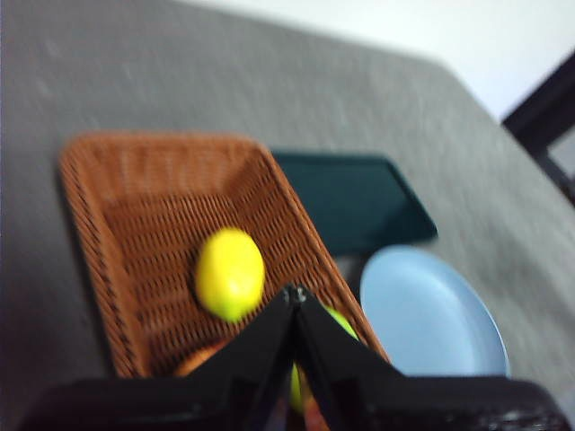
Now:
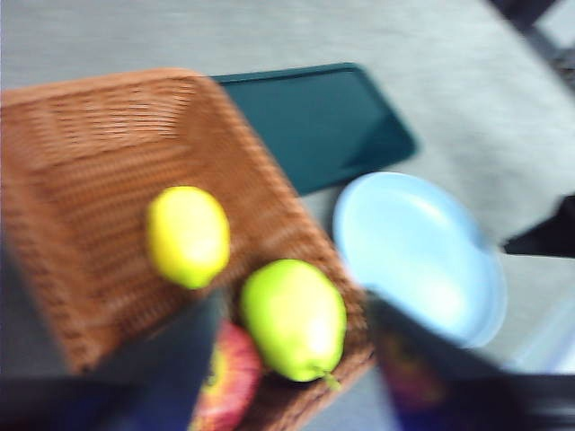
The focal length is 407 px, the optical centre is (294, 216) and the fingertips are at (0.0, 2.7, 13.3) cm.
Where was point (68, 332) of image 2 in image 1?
[122, 336]
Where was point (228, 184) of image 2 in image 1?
[268, 236]
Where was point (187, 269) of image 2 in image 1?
[229, 300]
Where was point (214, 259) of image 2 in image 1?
[251, 296]
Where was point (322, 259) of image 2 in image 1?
[350, 312]
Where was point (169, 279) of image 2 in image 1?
[209, 308]
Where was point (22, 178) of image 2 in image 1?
[99, 202]
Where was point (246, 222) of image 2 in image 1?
[280, 271]
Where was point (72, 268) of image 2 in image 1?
[125, 287]
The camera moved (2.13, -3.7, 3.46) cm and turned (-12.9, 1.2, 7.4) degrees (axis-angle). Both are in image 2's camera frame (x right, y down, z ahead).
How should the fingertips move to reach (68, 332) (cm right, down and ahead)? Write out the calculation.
Match in image 1: (122, 336)
Lens distortion: small
Corrected for the turn = (122, 336) rotated by (12.9, -1.2, -7.4) degrees = (130, 263)
Shift in y = 263 − 332 = -69 px
Pixels from centre = 263 − 216 = 47 px
Depth = (focal length × move down − pixels from centre × move ahead) ÷ shift = (407 × (-3.7) − 47 × 3.46) ÷ (-69) = (-1505.9 − 162.62) ÷ (-69) = -1668.52 ÷ (-69) = 24.2 cm
Right of the camera = (x − centre x) × depth ÷ focal length = (68 − 294) × 24.2 ÷ 407 = -13.4 cm
Down from the camera = (y − centre y) × depth ÷ focal length = (332 − 216) × 24.2 ÷ 407 = 6.9 cm
From the fingertips = (right, down, depth) − fingertips = (-13.4, 6.9, 24.2) − (0.0, 2.7, 13.3) = (-13.4, 4.2, 10.9) cm
If I closed now, would that point be between the fingertips? no
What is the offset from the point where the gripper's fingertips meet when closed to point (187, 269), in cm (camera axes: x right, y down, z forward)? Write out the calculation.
Match in image 1: (229, 300)
Lens distortion: small
Corrected for the turn = (229, 300) rotated by (12.9, -1.2, -7.4) degrees = (227, 216)
Shift in y = 216 − 269 = -53 px
Pixels from centre = 216 − 216 = 0 px
Depth = (focal length × move down − pixels from centre × move ahead) ÷ shift = (407 × (-3.7) − 0 × 3.46) ÷ (-53) = (-1505.9 − 0) ÷ (-53) = -1505.9 ÷ (-53) = 28.4 cm
Right of the camera = (x − centre x) × depth ÷ focal length = (187 − 294) × 28.4 ÷ 407 = -7.5 cm
Down from the camera = (y − centre y) × depth ÷ focal length = (269 − 216) × 28.4 ÷ 407 = 3.7 cm
From the fingertips = (right, down, depth) − fingertips = (-7.5, 3.7, 28.4) − (0.0, 2.7, 13.3) = (-7.5, 1.0, 15.1) cm
If I closed now, would that point be between the fingertips? no
